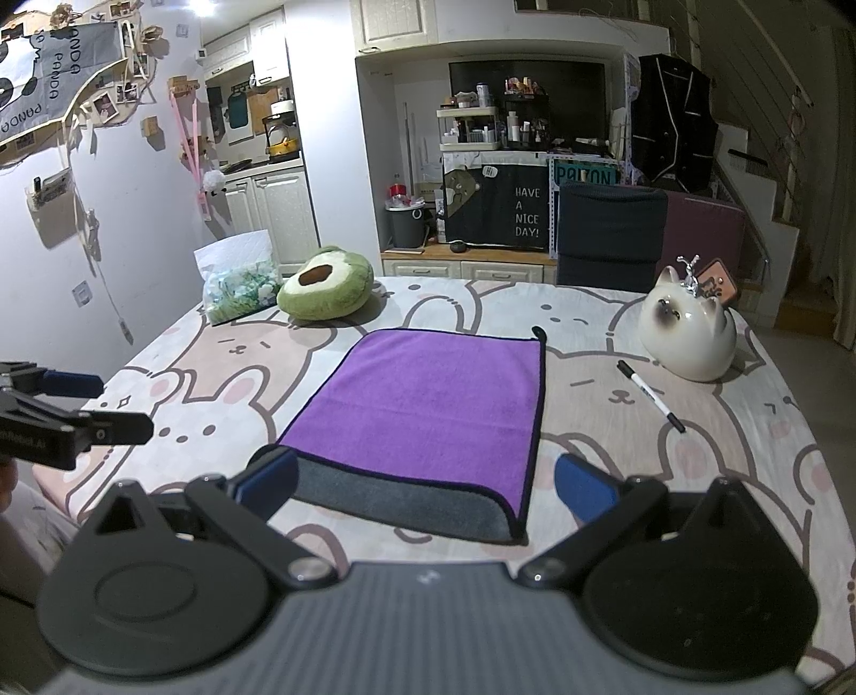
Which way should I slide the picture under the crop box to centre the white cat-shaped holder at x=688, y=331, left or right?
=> left
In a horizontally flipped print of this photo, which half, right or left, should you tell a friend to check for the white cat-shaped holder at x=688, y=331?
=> left
